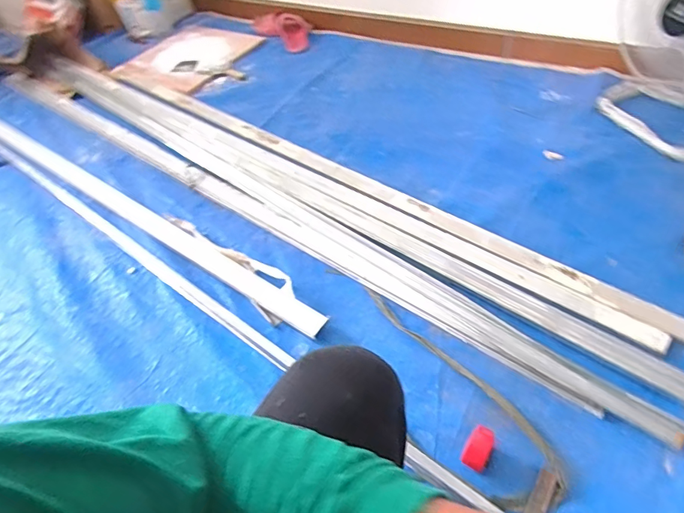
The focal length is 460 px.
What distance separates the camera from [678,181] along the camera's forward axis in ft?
3.714

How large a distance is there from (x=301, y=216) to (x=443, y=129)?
54.8 centimetres

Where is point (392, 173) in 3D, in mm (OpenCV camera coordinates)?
(143, -232, 1278)

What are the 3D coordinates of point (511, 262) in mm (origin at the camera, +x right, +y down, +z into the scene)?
(383, 13, 1019)

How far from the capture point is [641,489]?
2.317 ft

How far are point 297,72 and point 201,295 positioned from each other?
1009 mm

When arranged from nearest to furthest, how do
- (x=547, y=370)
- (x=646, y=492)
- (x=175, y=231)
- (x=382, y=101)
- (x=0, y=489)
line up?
(x=0, y=489), (x=646, y=492), (x=547, y=370), (x=175, y=231), (x=382, y=101)

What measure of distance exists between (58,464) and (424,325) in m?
0.790

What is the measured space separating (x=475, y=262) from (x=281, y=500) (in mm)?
842

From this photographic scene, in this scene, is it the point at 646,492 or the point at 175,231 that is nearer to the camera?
the point at 646,492

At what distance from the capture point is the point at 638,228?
1.053 metres

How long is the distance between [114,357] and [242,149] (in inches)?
27.09

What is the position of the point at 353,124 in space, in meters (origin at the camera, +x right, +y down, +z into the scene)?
(0.038, -0.424, 1.472)

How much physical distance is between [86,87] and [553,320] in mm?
1725

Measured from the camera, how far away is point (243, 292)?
1036 millimetres

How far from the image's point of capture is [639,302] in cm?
90.5

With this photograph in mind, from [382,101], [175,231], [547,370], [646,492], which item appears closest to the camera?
[646,492]

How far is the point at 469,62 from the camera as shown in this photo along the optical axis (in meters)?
1.672

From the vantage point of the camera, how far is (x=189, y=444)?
293mm

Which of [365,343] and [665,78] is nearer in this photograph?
[365,343]

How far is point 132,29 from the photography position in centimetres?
193.7

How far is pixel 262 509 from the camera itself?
0.269 meters

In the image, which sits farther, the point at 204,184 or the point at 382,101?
the point at 382,101
